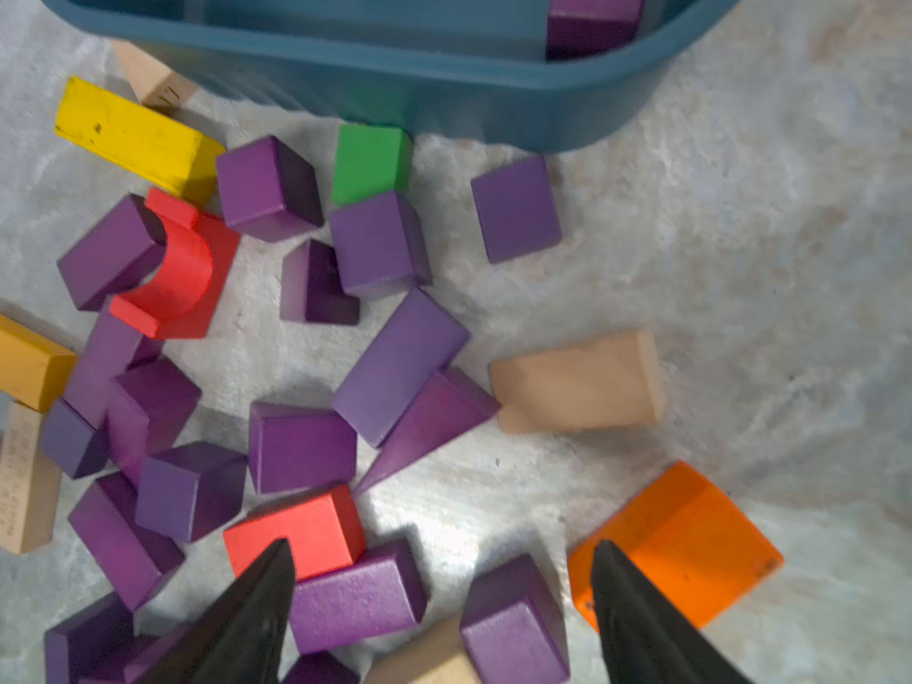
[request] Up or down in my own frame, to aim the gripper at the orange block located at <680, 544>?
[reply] down
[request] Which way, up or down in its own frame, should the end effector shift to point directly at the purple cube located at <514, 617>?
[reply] down
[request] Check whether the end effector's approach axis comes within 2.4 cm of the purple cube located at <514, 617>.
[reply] no
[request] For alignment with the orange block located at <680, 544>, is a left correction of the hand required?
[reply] no
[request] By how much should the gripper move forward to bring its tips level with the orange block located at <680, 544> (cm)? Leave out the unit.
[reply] 2.3
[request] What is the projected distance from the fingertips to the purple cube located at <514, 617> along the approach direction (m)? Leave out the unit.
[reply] 0.020
